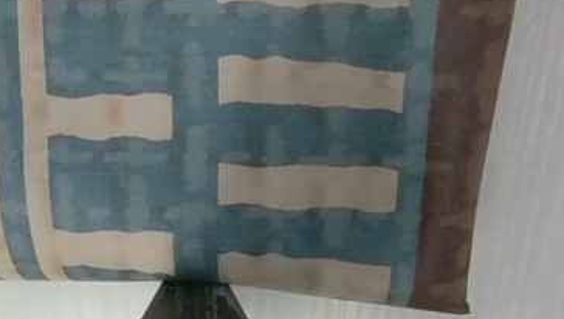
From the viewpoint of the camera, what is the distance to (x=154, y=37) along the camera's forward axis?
4.76 inches

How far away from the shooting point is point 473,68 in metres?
0.123

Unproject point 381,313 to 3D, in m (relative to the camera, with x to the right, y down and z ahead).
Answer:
(0.022, 0.035, 0.151)

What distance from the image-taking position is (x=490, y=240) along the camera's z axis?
0.144m

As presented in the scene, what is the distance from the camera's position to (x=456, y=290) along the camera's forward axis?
0.140 m

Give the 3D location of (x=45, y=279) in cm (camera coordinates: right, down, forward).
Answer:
(-5.1, 2.6, 13.8)

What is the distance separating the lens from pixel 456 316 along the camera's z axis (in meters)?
0.152

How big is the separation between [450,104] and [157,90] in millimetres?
53

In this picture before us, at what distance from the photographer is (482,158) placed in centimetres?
13.2

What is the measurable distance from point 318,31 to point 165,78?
2.9 centimetres

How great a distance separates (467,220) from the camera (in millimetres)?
134

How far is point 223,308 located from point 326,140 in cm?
3.6

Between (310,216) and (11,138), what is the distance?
0.060 metres

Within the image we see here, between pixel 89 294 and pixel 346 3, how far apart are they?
0.086 meters

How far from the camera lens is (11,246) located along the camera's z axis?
0.433 feet

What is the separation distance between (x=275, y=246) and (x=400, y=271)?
0.082 feet

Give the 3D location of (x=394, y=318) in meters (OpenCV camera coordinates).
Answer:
(0.025, 0.036, 0.152)

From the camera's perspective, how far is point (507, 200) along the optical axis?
0.141m
